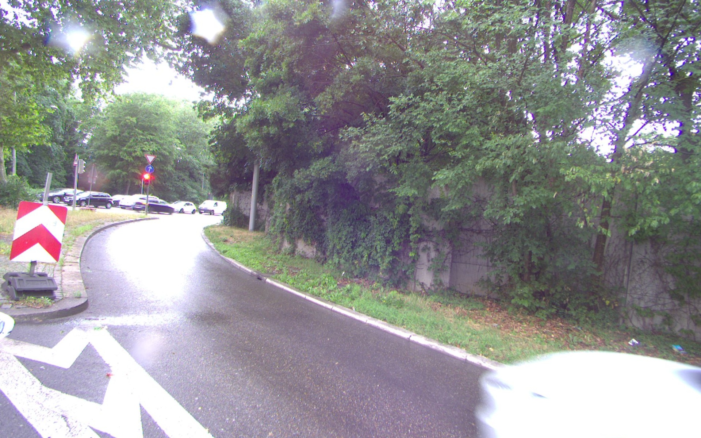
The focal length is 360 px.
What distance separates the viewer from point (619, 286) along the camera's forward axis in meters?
7.51

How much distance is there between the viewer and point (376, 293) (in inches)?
339

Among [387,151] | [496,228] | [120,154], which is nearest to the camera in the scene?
[387,151]

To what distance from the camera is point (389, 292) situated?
8919 millimetres

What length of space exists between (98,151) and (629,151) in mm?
64807

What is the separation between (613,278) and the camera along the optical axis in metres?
7.77

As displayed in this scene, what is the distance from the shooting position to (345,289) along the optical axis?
336 inches

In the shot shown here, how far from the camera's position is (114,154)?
5188cm

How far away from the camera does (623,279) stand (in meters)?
7.47

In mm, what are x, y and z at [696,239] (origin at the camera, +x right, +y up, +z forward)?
(6671, -197, 6986)

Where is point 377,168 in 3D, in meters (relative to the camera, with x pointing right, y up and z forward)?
(0.56, 1.29, 7.98)

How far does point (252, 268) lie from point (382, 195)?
179 inches

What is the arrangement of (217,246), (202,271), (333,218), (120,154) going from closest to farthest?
(202,271)
(333,218)
(217,246)
(120,154)

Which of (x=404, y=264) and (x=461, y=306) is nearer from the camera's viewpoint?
(x=461, y=306)

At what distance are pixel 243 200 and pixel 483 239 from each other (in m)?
18.8

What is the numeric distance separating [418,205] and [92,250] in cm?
892

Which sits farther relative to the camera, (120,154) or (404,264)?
(120,154)

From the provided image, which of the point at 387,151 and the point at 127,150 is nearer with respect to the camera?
the point at 387,151

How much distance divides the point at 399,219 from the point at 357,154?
6.54 feet

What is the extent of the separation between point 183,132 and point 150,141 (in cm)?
1208

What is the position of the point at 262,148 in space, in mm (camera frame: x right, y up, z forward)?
(-2785, 2424, 11220)

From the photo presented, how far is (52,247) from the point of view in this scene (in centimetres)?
483

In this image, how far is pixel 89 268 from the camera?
7.48m
